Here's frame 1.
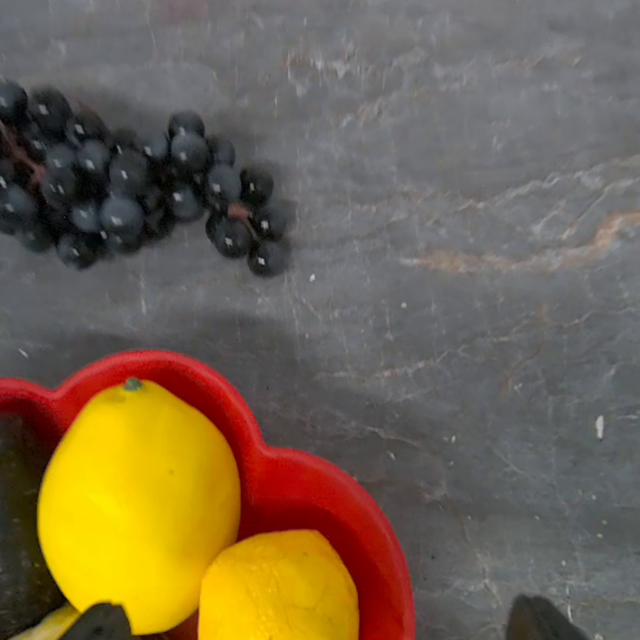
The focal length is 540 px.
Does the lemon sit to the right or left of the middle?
Left.
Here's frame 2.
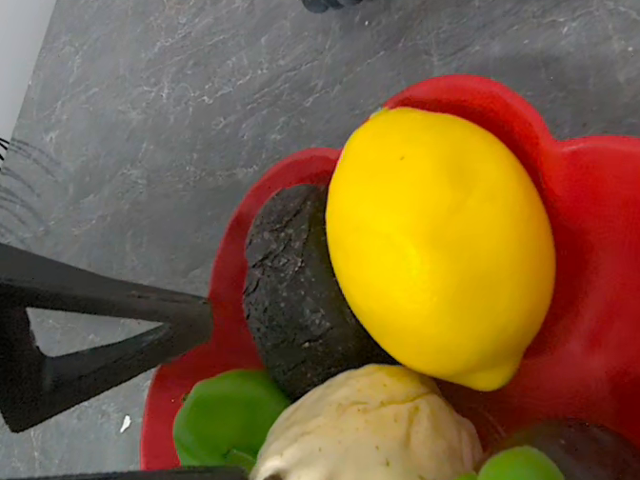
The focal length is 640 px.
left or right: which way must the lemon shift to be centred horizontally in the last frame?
Left.
